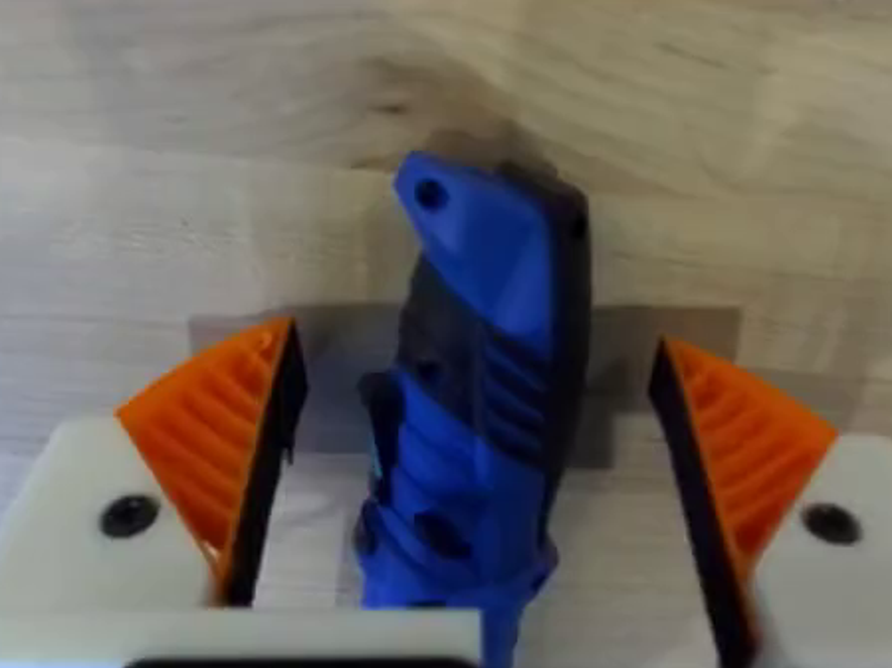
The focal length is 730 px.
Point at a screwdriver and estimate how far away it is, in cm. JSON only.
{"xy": [478, 421], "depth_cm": 17.2}
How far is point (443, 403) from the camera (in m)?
0.172
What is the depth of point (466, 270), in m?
0.162
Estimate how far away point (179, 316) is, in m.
0.202
